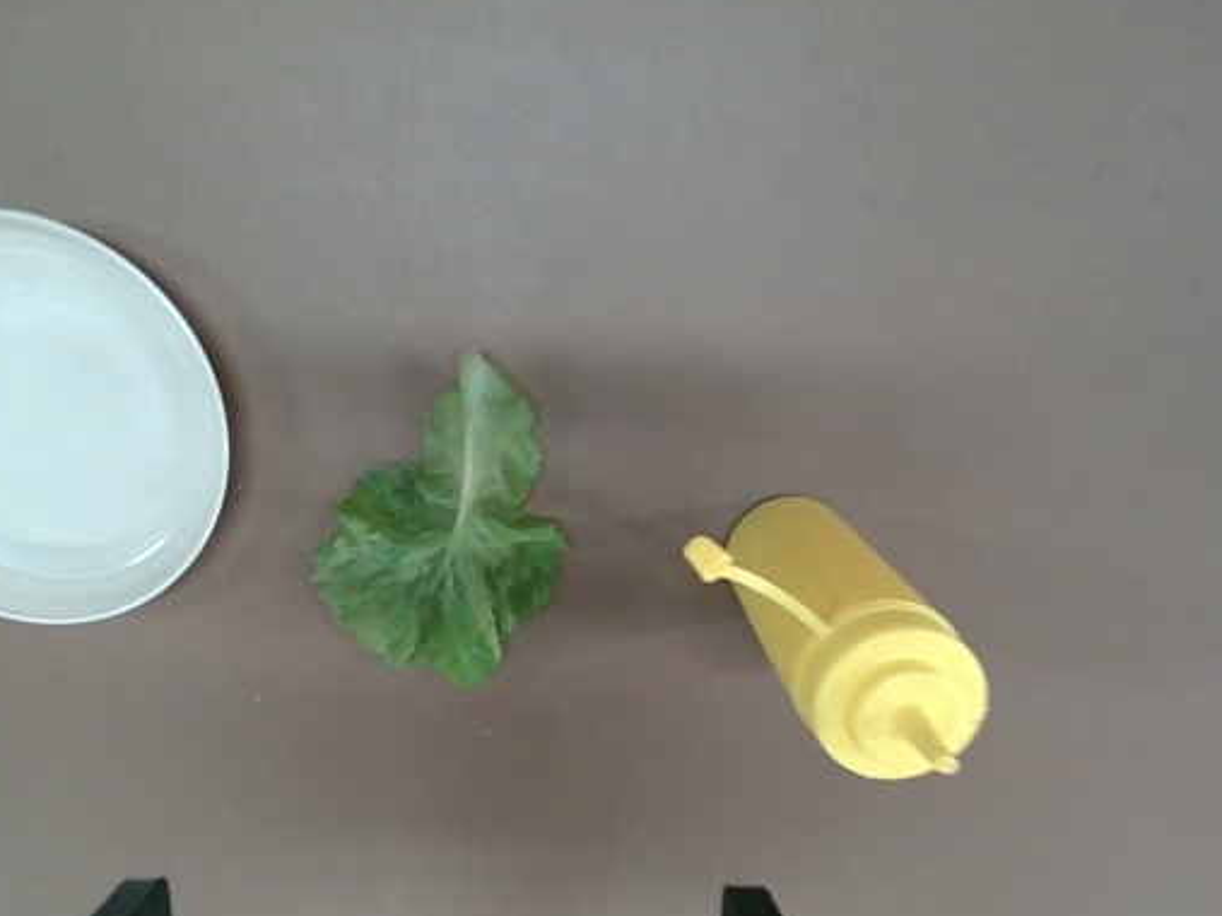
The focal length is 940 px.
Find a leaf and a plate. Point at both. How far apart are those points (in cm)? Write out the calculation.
Leaf: at (432, 567), depth ≈ 46.9 cm
Plate: at (20, 420), depth ≈ 45.8 cm
Offset across the image ≈ 21.6 cm
Depth offset = 46.9 - 45.8 = 1.1 cm
Total distance = sqrt(offset across the image^2 + depth offset^2) = sqrt(21.6^2 + 1.1^2) = 21.6 cm
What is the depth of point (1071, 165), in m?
0.417
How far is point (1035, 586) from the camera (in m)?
0.490
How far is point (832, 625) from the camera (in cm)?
34.1
